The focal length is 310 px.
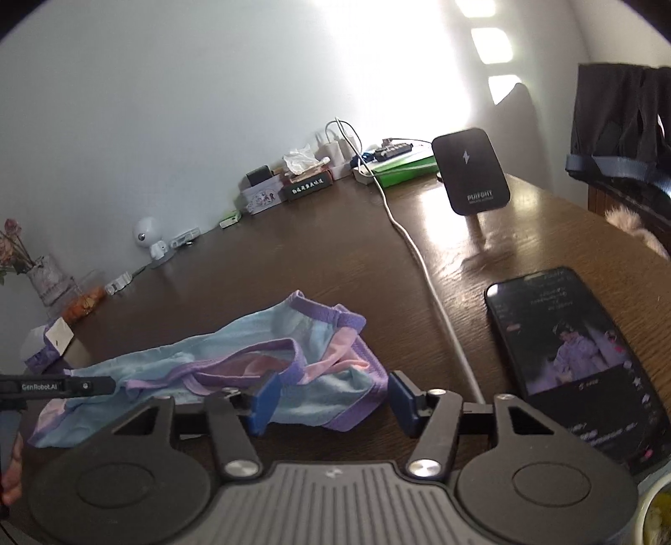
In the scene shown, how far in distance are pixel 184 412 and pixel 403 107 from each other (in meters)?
0.77

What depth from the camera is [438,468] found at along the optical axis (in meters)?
0.06

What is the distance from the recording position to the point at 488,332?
0.558 ft

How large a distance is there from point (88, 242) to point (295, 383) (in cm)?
101.3

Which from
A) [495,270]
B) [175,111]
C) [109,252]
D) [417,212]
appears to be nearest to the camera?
[495,270]

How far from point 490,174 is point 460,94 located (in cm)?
58.1

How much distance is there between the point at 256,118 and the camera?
0.64 m

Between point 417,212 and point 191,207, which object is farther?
point 191,207

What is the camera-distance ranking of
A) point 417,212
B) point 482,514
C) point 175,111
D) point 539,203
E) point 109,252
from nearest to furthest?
point 482,514, point 539,203, point 417,212, point 175,111, point 109,252

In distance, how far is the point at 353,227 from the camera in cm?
38.2

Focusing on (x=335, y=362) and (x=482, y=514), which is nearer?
(x=482, y=514)

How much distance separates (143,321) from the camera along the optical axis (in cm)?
42.1

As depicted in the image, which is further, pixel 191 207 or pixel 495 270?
pixel 191 207

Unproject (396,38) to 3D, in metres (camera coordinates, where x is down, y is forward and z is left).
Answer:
(-0.624, 0.532, -0.143)

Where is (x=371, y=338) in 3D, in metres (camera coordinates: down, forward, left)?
(0.024, 0.207, -0.024)

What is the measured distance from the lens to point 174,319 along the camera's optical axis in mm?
373

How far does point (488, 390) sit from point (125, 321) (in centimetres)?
55.6

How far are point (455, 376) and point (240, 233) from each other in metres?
0.54

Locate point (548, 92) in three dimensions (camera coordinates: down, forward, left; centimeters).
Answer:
(-58.1, 56.3, -58.9)

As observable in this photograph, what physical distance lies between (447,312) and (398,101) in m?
0.65

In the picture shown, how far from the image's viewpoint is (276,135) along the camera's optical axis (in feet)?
2.19

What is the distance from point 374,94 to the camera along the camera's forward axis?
2.022 ft

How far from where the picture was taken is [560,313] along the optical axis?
14.1cm
